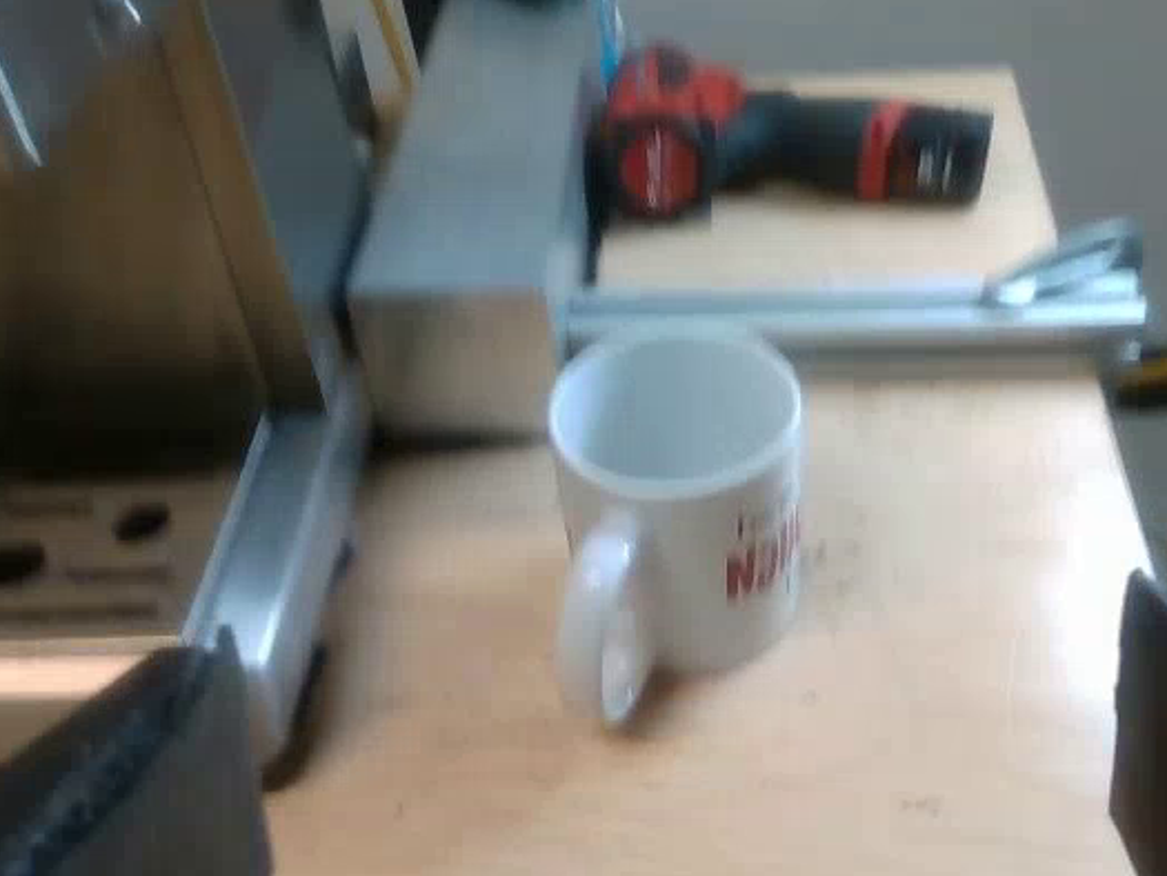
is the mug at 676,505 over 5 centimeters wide yes
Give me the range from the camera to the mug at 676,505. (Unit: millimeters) ~405 millimeters
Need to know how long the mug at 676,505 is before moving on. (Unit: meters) ~0.116 meters
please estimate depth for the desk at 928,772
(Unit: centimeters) ~43.3 centimeters
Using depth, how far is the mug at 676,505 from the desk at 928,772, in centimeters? ~12.1 centimeters
